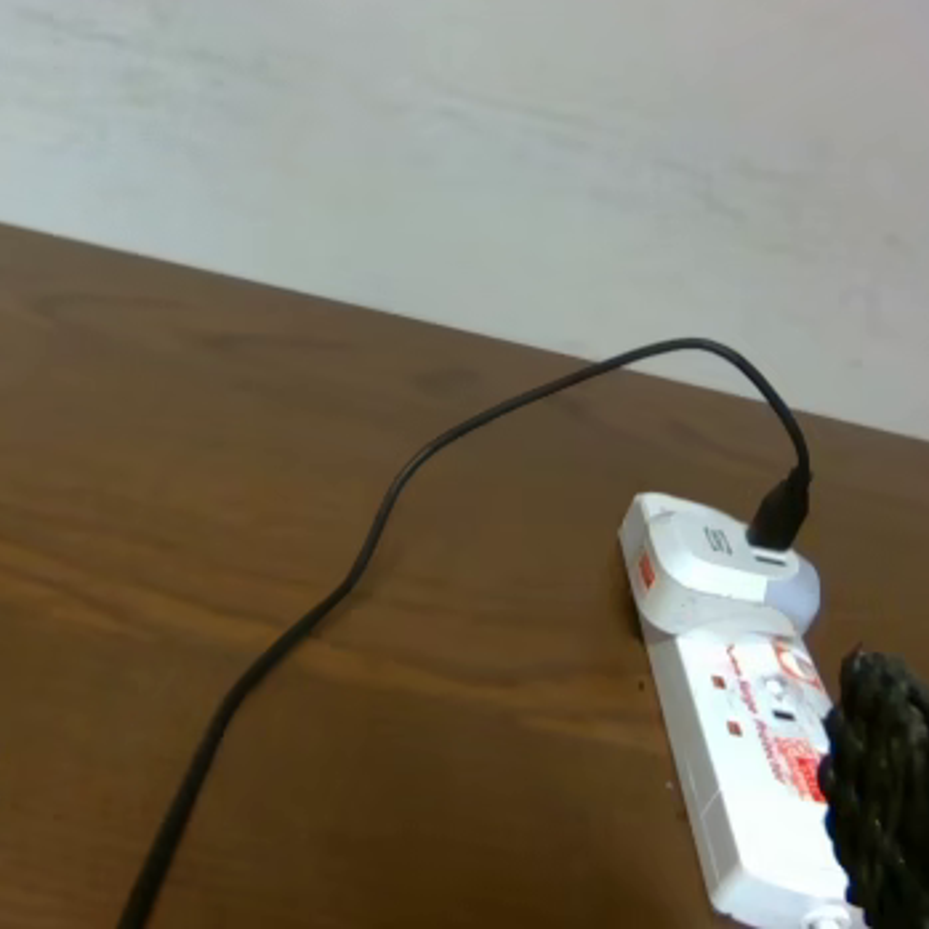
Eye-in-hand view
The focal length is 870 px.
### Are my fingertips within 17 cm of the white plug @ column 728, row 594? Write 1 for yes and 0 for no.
0

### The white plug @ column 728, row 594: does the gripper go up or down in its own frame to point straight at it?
down

